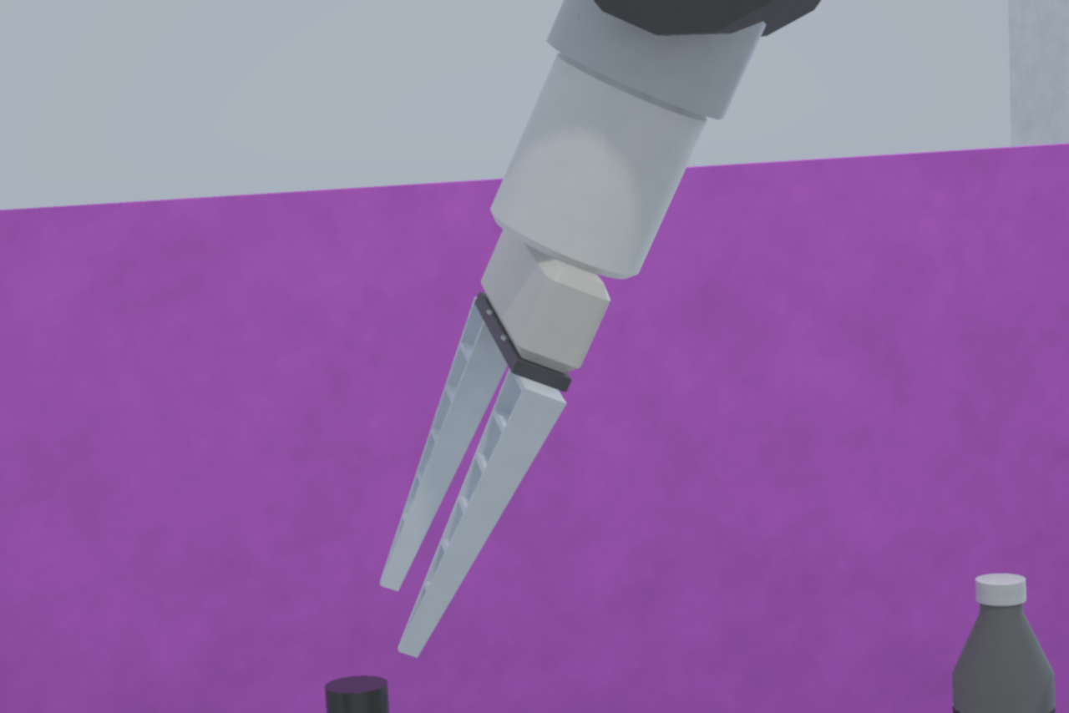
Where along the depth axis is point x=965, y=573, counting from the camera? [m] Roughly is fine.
I'd say 1.6 meters.
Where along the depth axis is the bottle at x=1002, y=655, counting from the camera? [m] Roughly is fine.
I'd say 1.3 meters.
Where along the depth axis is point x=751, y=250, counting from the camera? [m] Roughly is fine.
I'd say 1.5 meters.
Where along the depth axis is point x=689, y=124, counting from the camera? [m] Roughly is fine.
I'd say 0.8 meters.
